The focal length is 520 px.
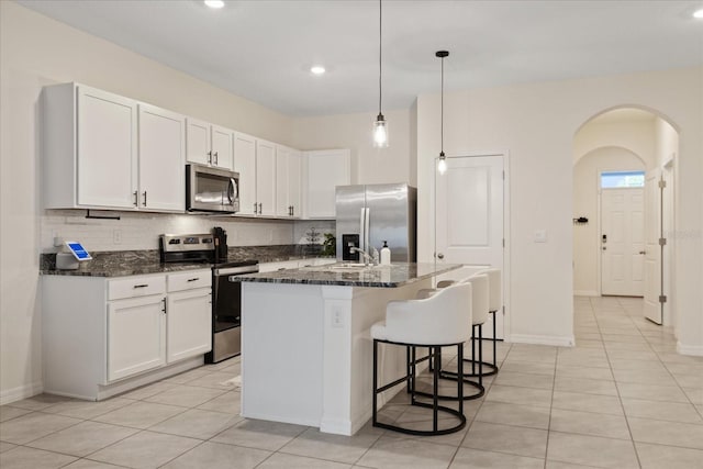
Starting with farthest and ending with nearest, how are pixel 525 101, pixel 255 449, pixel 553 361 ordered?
pixel 525 101 → pixel 553 361 → pixel 255 449

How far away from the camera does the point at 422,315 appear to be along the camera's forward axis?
9.66 feet

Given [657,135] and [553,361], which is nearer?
[553,361]

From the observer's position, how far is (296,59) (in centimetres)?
485

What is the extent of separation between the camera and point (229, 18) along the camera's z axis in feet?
12.8

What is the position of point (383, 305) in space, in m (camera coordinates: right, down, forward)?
(0.23, 0.50, 3.64)

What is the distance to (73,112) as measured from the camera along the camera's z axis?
3.73 m

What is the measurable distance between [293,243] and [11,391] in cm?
413

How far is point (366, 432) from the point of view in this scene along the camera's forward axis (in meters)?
3.05

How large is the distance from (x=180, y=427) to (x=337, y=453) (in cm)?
104

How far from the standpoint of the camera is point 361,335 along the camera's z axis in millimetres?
3172

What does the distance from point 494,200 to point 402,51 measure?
2020mm

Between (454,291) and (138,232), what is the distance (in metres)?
3.05

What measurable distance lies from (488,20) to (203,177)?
286cm

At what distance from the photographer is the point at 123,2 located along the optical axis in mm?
3666

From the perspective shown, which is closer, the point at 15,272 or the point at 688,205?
the point at 15,272

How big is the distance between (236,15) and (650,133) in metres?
7.26

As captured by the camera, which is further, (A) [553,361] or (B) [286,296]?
(A) [553,361]

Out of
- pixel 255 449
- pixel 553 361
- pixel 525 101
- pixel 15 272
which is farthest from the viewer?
pixel 525 101

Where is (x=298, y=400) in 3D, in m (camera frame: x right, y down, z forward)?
(-0.32, 1.01, 3.16)

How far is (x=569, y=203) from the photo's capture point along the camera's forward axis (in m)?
5.45

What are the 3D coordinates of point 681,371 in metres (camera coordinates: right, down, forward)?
(2.79, 1.16, 4.38)

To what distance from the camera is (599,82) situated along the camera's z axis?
5391 millimetres
